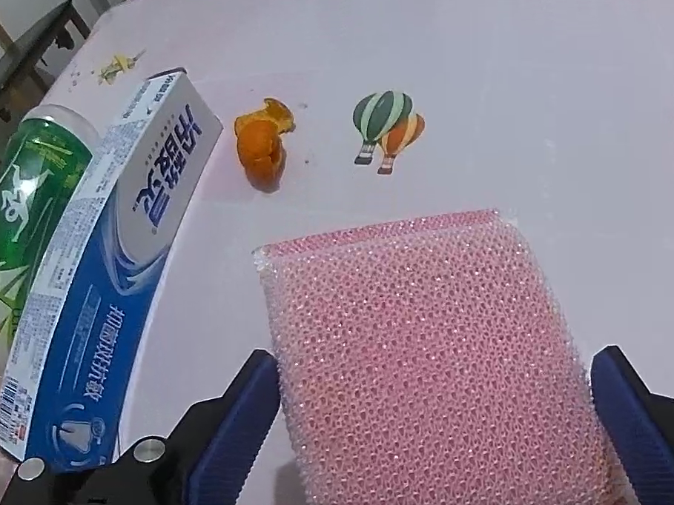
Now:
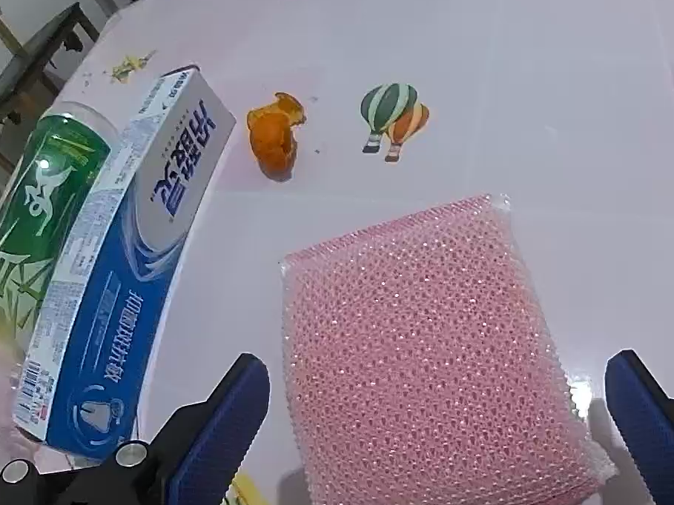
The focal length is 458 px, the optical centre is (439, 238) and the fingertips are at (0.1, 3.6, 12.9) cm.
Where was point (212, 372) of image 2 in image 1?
[216, 377]
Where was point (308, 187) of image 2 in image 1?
[297, 199]
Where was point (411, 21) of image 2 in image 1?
[407, 26]
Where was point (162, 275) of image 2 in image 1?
[143, 289]
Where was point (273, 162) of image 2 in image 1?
[261, 171]
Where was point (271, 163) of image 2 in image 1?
[258, 173]
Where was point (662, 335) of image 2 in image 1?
[663, 355]
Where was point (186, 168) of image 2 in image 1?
[170, 176]
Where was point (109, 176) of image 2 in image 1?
[90, 184]
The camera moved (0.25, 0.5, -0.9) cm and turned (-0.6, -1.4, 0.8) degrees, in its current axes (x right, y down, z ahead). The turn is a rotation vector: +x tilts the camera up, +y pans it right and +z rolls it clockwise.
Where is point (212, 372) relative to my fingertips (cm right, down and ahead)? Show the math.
In image 1: (216, 377)
Lens distortion: too large to triangulate
Estimated depth ≈ 16.6 cm
Right of the camera ≈ -9.4 cm
Down from the camera ≈ 5.5 cm
From the fingertips = (right, down, depth) - fingertips = (-9.4, 5.5, 16.6) - (0.1, 3.6, 12.9) = (-9.5, 1.9, 3.7) cm
Between the fingers? no
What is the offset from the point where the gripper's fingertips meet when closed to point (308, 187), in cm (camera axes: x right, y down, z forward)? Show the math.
In image 1: (297, 199)
Lens distortion: small
With the camera's turn undone = (297, 199) rotated by (0.6, 1.4, -0.8) degrees = (308, 196)
Shift in y = 196 - 187 = 9 px, too small to triangulate
Estimated depth ≈ 20.7 cm
Right of the camera ≈ -6.2 cm
Down from the camera ≈ -2.4 cm
From the fingertips = (right, down, depth) - fingertips = (-6.2, -2.4, 20.7) - (0.1, 3.6, 12.9) = (-6.3, -6.0, 7.8) cm
Between the fingers? no
